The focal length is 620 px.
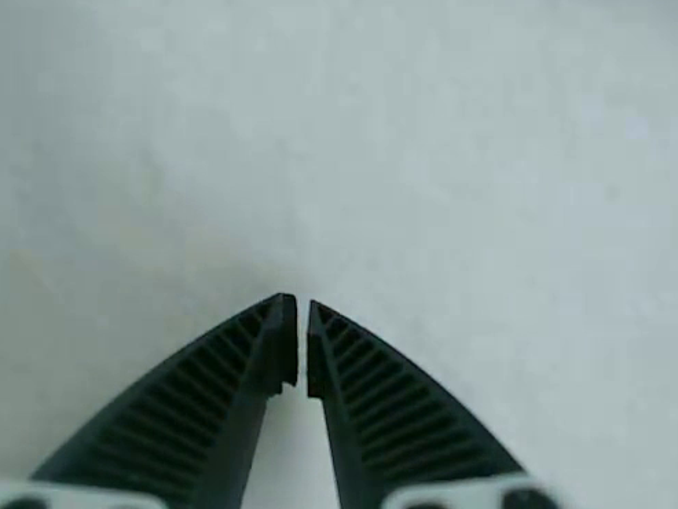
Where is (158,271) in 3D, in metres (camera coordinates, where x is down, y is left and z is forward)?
(0.004, 0.039, 0.135)

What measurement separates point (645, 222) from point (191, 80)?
0.106 m

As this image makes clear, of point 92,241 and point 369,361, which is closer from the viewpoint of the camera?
point 369,361

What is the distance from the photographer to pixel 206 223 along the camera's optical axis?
0.136 metres

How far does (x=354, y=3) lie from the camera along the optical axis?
0.455 ft

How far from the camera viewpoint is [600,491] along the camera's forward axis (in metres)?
0.135

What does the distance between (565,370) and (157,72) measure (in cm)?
11.1

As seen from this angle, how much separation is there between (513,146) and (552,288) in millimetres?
32

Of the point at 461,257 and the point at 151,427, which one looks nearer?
the point at 151,427

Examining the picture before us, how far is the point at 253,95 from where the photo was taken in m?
0.137

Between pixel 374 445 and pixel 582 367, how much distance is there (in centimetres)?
6.5

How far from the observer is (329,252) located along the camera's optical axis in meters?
0.136

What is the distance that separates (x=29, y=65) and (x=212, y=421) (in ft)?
0.309

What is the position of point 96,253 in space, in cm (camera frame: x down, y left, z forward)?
(0.0, 5.3, 13.6)

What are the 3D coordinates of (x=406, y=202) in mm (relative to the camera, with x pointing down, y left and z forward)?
(-11, -15, 137)

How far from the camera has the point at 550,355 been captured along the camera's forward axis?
0.136 metres

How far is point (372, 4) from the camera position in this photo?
0.456 ft

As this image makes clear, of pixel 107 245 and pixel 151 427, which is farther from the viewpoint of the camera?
pixel 107 245

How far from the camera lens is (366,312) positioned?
13.6cm

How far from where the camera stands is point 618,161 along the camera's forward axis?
139 millimetres

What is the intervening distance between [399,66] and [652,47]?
0.188 feet
